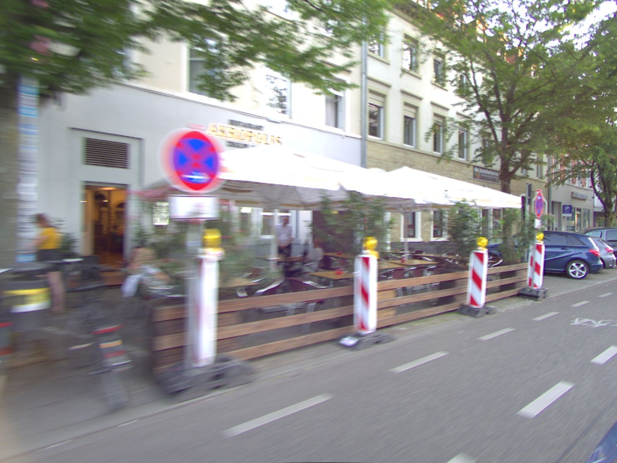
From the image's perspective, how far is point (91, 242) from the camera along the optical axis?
11265 mm

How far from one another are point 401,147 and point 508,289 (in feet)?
28.4

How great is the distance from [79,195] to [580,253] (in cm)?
1462

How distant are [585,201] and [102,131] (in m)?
35.2

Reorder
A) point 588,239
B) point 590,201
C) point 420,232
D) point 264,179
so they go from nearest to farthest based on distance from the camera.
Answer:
point 264,179
point 588,239
point 420,232
point 590,201

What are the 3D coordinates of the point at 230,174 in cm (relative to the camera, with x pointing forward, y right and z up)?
(474, -95, 68)

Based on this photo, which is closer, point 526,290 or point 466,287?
point 466,287

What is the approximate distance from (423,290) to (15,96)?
801cm

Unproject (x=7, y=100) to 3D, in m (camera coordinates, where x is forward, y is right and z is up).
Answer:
(4.39, -3.35, 1.41)

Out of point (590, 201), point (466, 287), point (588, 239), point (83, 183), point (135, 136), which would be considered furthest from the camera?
point (590, 201)

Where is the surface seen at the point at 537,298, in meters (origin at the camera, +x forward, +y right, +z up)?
(8.57, 5.25, -1.47)

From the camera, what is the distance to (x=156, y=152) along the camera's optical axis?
986cm

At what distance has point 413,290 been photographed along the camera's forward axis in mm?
8984

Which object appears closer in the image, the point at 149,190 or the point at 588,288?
the point at 149,190

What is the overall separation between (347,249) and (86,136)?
7.02 meters

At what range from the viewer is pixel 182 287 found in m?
5.90

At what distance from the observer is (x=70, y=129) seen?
8732 millimetres

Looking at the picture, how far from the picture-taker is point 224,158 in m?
4.68

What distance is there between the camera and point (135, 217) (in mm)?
3976

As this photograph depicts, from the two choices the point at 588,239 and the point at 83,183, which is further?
the point at 588,239

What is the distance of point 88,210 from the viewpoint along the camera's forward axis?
11.0 metres

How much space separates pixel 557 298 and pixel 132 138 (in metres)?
10.7

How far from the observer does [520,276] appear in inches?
350
